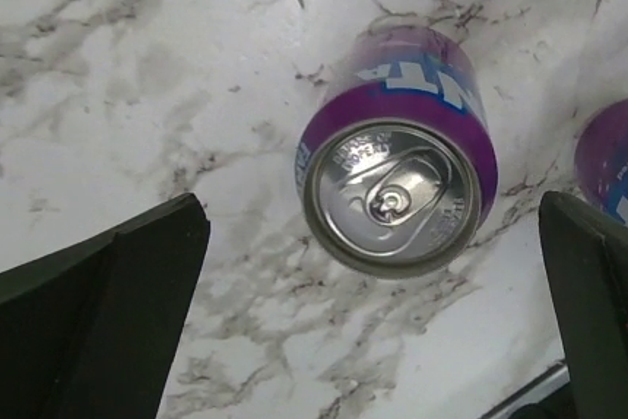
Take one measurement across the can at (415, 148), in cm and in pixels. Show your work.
True span ≈ 6.0 cm
Opposite edges: (296, 179), (487, 130)
Span in the image = √((487 - 296)² + (179 - 130)²) = 197 px
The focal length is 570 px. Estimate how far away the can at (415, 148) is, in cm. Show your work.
Distance from the camera = focal length · true span / span in the image = 570 · 6.0 / 197 = 17.4 cm
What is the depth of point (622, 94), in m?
0.272
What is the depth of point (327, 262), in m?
0.316
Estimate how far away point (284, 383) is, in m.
0.350
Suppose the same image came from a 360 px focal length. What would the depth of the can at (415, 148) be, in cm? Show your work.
Distance from the camera = focal length · true span / span in the image = 360 · 6.0 / 197 = 11.0 cm
